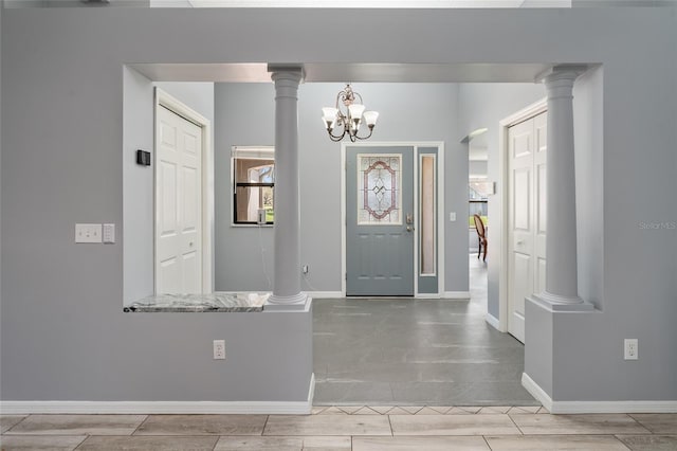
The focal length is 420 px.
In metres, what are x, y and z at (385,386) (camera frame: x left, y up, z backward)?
(-0.32, -1.08, -2.84)

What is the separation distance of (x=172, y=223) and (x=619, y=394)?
317 cm

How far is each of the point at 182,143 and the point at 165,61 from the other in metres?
1.00

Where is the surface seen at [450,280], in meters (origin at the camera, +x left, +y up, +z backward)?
(-1.49, -0.73, -5.62)

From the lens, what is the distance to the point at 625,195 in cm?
247

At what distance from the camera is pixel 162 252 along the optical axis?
3.02m

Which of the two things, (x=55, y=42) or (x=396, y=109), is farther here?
(x=396, y=109)

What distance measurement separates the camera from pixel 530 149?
3.57m

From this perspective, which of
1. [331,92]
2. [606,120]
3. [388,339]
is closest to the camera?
[606,120]

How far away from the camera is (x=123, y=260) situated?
2488 mm

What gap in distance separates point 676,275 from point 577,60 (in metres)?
1.39

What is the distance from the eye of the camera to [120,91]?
2.47 metres

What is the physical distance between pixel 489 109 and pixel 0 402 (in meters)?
4.62

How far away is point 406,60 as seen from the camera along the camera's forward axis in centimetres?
247

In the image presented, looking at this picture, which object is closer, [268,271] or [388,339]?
[388,339]

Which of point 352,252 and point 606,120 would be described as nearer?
point 606,120

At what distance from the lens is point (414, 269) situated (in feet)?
18.5

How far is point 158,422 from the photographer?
2.37 metres

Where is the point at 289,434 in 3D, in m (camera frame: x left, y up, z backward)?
(0.26, -1.11, -2.25)

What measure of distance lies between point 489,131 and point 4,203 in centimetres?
411

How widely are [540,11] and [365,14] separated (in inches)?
39.9

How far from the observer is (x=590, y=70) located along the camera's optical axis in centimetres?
253

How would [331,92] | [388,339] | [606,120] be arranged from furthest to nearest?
[331,92]
[388,339]
[606,120]
